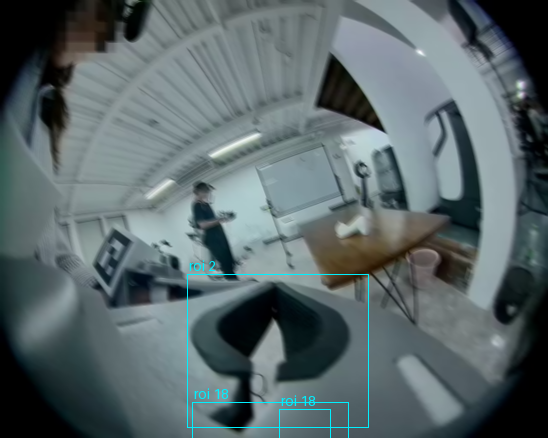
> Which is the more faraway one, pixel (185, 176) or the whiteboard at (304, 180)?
Pixel (185, 176) is further.
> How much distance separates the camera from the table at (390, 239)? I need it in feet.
Looks like 1.3 feet.
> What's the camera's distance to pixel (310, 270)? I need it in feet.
5.6 feet from the camera.
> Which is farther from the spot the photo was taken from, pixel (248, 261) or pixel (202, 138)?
Pixel (248, 261) lies farther out.
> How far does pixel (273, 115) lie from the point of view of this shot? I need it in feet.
Approximately 7.7 feet.
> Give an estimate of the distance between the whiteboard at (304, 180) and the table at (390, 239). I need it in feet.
Looks like 5.8 feet.
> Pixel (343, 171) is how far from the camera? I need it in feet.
Somewhere near 11.5 feet.
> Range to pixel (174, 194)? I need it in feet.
Roughly 11.5 feet.
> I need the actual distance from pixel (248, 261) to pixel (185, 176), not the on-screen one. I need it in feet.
About 9.4 feet apart.
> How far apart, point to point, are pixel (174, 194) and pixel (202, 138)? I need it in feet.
I get 7.9 feet.
